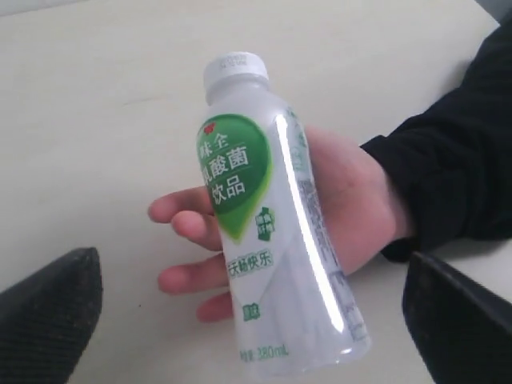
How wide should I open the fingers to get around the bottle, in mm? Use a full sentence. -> The real-world width of the bottle is close to 49 mm.
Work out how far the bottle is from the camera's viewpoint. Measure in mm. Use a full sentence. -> The camera is separated from the bottle by 160 mm.
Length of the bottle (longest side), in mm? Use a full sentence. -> Along its longest axis, the bottle measures 155 mm.
